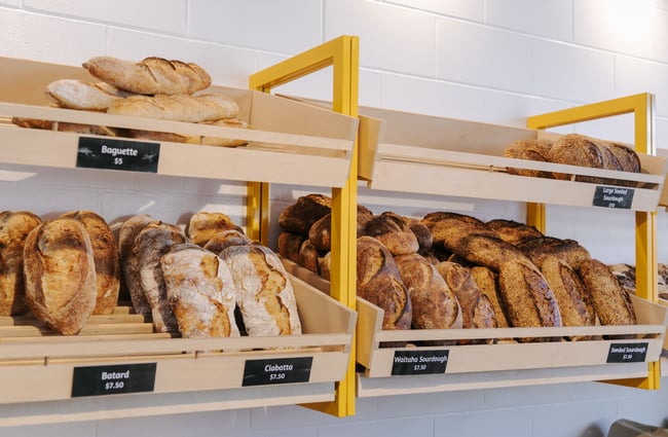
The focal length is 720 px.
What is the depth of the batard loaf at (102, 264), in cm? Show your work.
Endpoints: (77, 210), (112, 313)
Real span ≈ 22.3 cm
Span in pixels = √((112 - 77)² + (313 - 210)²) = 109 px
Distance from the camera = focal length × real span / span in pixels = 720 × 22.3 / 109 = 147.3 cm
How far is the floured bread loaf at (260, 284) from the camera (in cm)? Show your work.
Endpoints: (245, 244), (277, 336)
Real span ≈ 19.8 cm
Span in pixels = √((277 - 245)² + (336 - 244)²) = 97 px
Distance from the camera = focal length × real span / span in pixels = 720 × 19.8 / 97 = 147.0 cm
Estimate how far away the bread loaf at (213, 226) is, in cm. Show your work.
Endpoints: (188, 238), (235, 223)
Real span ≈ 11.8 cm
Span in pixels = √((235 - 188)² + (238 - 223)²) = 49 px
Distance from the camera = focal length × real span / span in pixels = 720 × 11.8 / 49 = 173.4 cm
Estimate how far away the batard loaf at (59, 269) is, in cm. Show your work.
Endpoints: (56, 218), (66, 335)
Real span ≈ 21.3 cm
Span in pixels = √((66 - 56)² + (335 - 218)²) = 117 px
Distance from the camera = focal length × real span / span in pixels = 720 × 21.3 / 117 = 131.1 cm
